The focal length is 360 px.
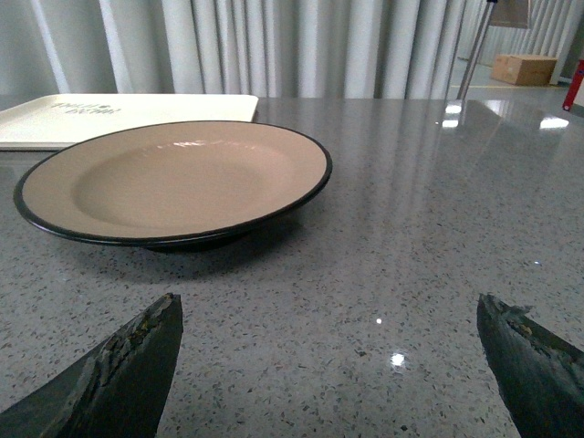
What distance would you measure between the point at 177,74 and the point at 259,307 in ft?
2.038

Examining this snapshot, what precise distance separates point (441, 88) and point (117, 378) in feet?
2.547

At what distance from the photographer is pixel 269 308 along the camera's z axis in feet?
0.687

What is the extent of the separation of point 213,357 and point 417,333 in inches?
4.25

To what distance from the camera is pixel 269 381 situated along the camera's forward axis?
169mm

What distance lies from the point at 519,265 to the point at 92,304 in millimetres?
277

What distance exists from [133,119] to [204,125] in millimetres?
236

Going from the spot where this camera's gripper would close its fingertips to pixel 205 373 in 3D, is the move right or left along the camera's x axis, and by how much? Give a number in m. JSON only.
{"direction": "left", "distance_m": 0.049}

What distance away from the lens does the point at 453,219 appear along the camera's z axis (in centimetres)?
30.4

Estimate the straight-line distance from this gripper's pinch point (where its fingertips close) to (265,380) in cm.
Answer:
8.8

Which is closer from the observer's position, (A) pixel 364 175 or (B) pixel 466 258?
(B) pixel 466 258

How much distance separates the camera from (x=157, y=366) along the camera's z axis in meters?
0.085

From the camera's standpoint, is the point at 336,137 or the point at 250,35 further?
the point at 250,35

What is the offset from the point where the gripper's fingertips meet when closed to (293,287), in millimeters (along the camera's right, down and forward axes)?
(-7, 17, 125)

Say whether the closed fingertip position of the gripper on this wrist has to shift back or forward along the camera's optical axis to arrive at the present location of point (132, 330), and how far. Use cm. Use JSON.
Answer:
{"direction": "back", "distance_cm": 2.0}

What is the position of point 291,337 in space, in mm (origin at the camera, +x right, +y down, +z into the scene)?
(0, 60, 192)

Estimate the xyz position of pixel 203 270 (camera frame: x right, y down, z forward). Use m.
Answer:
(-0.058, 0.031, 0.239)

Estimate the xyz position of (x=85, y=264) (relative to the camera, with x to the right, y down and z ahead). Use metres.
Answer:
(-0.139, 0.027, 0.243)

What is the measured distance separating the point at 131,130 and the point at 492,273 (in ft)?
1.087

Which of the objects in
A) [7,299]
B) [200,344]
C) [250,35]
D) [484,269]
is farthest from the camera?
[250,35]

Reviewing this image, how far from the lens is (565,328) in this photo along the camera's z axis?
0.660ft

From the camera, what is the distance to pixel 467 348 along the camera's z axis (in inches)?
7.38

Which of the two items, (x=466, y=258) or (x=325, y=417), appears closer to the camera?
(x=325, y=417)

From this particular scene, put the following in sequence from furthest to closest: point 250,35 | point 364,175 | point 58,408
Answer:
1. point 250,35
2. point 364,175
3. point 58,408

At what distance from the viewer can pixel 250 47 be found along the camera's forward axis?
67.3cm

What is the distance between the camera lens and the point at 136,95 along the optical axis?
66.3 cm

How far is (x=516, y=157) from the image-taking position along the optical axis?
438mm
